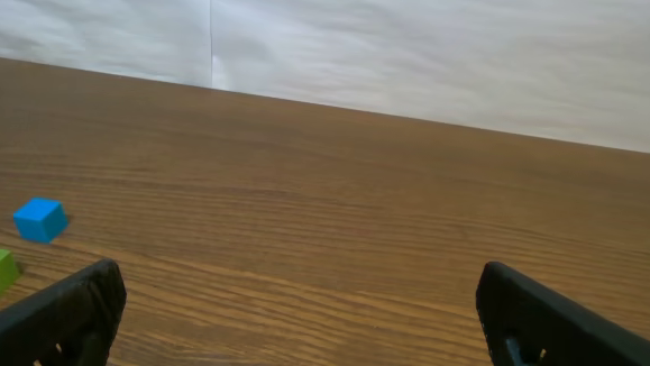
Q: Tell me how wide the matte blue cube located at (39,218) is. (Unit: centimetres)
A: 4.1 centimetres
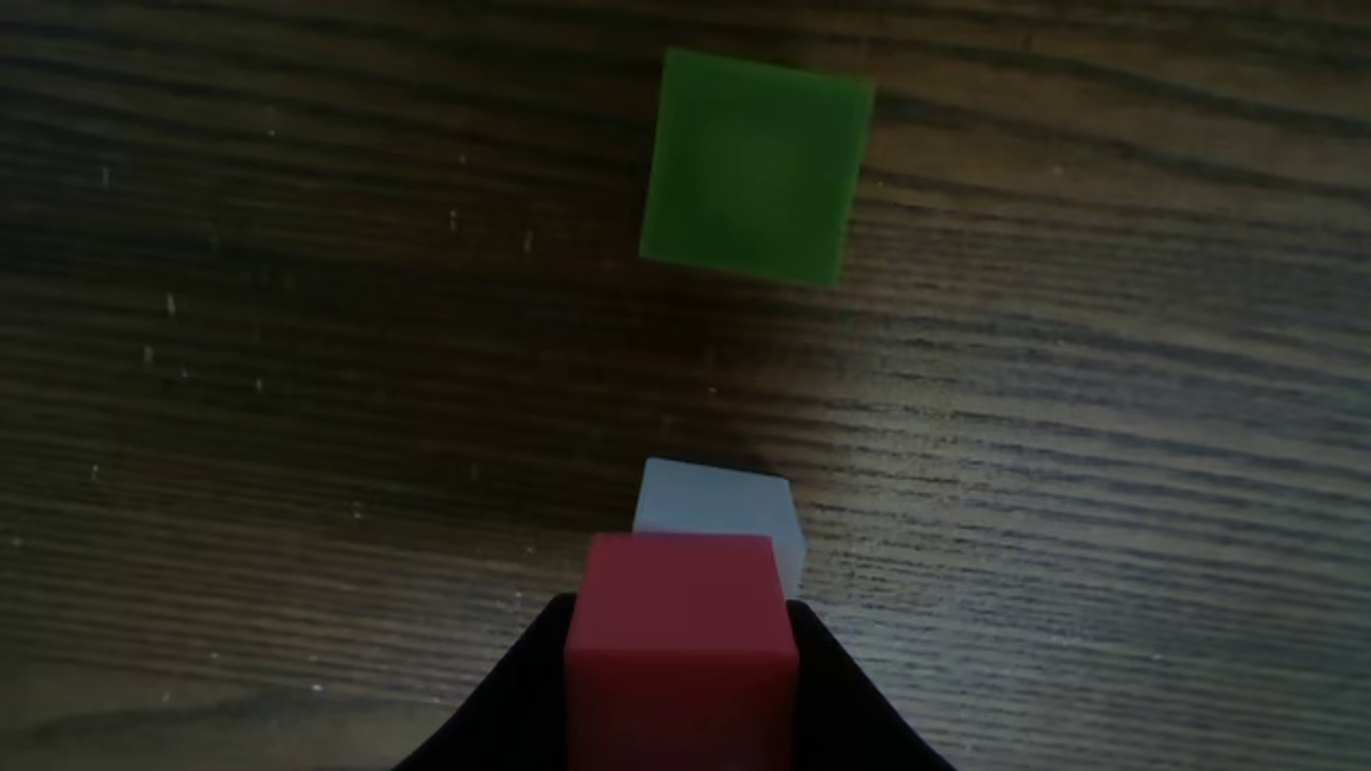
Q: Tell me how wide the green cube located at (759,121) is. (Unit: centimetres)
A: 2.5 centimetres
